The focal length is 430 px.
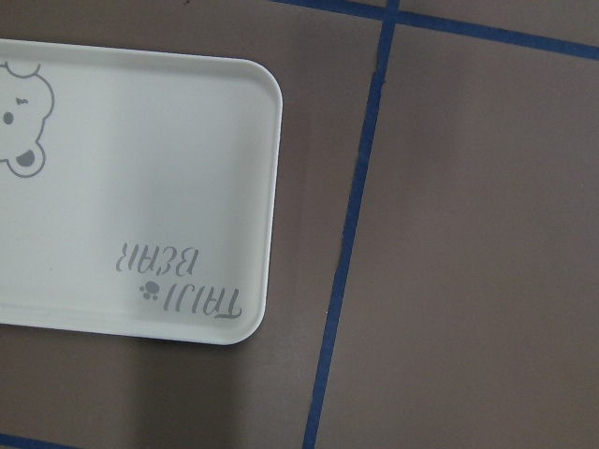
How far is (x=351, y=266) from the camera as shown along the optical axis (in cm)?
35.3

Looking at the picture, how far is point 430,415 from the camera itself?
36.1 centimetres

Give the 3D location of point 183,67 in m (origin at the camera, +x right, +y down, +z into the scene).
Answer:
(-0.092, -0.122, 0.340)

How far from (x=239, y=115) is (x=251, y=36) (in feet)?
0.20

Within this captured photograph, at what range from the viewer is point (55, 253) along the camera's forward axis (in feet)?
1.16

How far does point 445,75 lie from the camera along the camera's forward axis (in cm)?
34.1

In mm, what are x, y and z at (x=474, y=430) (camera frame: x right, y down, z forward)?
(145, 174, 362)

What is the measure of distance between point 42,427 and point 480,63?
0.47 m

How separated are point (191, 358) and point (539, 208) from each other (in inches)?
12.18

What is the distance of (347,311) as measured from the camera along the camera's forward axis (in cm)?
35.5

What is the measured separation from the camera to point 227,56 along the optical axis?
0.34 metres

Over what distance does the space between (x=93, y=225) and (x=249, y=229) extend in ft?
0.42

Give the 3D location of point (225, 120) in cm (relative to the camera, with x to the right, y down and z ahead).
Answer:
(-6.0, -8.2, 34.4)

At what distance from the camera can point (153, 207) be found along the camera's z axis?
0.35 m

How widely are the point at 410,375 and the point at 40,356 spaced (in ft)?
1.01

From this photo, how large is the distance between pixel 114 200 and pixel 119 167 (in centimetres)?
2.7

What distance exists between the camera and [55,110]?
0.34 meters

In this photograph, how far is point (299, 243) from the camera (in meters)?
0.35
